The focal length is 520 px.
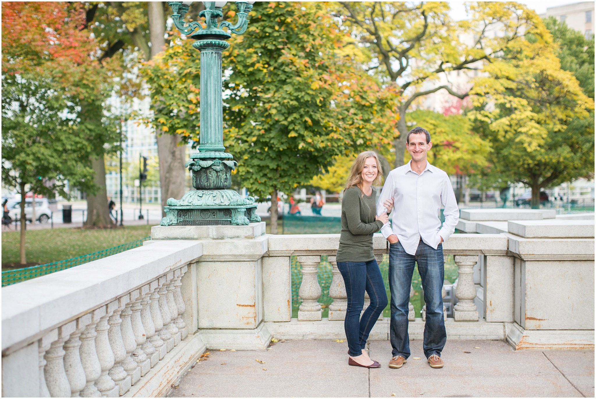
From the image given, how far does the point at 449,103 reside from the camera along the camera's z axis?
52.6 metres

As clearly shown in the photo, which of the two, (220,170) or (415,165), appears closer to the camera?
(415,165)

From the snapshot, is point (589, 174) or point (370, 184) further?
point (589, 174)

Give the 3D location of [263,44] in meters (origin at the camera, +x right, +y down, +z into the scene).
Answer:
(-0.78, -3.55, 11.91)

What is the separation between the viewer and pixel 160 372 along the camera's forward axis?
3.81 m

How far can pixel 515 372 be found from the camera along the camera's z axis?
4.18 metres

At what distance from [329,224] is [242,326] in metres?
15.2

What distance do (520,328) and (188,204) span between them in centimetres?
338

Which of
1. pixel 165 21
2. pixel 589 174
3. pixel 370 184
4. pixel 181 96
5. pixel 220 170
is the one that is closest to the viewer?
pixel 370 184

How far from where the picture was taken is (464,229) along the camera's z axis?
24.7ft

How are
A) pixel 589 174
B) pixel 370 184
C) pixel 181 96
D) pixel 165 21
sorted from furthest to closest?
pixel 589 174 → pixel 165 21 → pixel 181 96 → pixel 370 184

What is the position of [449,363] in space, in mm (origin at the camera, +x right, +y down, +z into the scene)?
(1288, 1393, 4414)

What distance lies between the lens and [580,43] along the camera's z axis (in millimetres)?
31891

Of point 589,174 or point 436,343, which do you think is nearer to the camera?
point 436,343

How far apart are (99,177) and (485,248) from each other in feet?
79.2

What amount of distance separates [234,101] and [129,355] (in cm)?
984

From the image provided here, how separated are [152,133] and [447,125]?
14259mm

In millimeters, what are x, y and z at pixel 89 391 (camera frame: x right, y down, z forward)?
(-1173, 1077, 2920)

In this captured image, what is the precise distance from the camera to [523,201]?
1619 inches

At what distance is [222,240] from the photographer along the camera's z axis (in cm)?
495

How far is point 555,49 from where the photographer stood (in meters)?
21.2

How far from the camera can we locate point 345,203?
4156mm

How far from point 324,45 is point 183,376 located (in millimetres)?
10131
